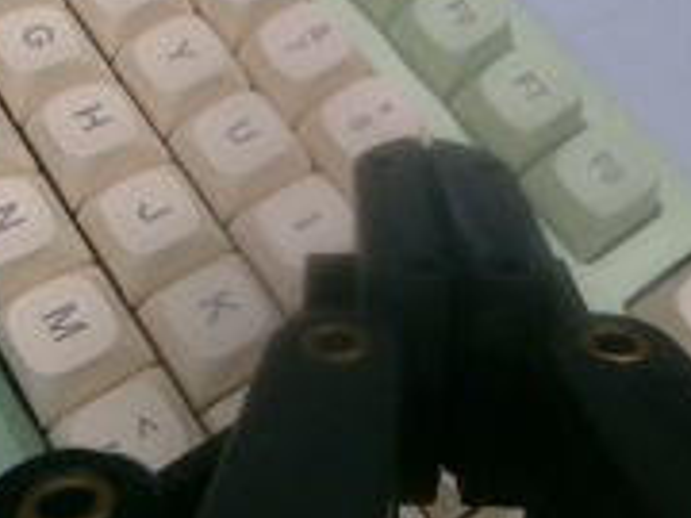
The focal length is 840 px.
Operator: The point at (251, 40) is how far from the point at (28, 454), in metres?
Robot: 0.075 m
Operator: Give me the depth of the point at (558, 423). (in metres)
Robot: 0.072 m
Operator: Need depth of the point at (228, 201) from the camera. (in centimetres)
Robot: 13.1 cm
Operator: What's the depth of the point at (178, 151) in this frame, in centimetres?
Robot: 13.6 cm
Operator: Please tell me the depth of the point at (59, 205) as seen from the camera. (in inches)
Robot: 5.1 in
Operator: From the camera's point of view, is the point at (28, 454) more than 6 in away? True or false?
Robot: false
